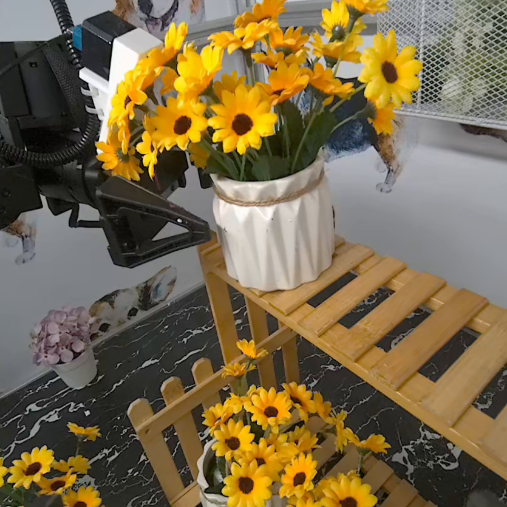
how wide the white pot at (277, 238) is? I need it in cm.
=> 8.5cm.
Along the viewing direction, how far away is the white pot at (277, 238)? I need it in cm.
=> 28.8cm.
